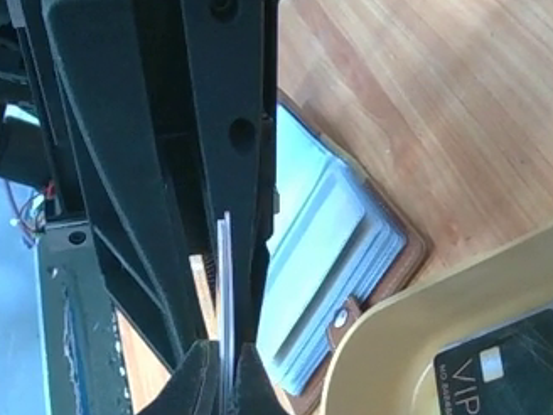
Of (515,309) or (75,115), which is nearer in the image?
(75,115)

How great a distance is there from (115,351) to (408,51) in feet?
1.02

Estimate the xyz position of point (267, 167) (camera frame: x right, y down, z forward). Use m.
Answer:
(-0.003, -0.010, 0.200)

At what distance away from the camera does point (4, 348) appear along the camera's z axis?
74.9 cm

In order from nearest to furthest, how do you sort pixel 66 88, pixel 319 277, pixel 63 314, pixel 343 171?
1. pixel 66 88
2. pixel 319 277
3. pixel 343 171
4. pixel 63 314

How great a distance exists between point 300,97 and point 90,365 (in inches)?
11.10

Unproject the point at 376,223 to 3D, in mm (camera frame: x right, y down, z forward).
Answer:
(42, 7, 311)

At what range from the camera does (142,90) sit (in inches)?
7.14

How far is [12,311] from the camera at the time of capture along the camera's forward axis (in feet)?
2.49

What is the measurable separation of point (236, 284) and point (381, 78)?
208 mm

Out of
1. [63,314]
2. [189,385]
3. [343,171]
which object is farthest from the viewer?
[63,314]

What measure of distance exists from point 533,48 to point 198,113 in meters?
0.17

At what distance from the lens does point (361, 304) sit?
0.32 metres

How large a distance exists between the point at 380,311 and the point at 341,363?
0.03 m

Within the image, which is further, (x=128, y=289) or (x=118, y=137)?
(x=128, y=289)

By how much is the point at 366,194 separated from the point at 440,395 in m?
0.10

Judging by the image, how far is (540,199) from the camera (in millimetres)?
268

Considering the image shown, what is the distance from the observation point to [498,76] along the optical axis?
0.30 metres

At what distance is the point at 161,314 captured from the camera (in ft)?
0.71

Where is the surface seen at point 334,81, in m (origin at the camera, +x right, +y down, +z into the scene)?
(0.031, -0.066, 0.397)

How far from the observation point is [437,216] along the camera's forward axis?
12.08 inches

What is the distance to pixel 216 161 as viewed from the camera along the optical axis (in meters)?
0.19

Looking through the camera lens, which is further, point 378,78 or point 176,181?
point 378,78
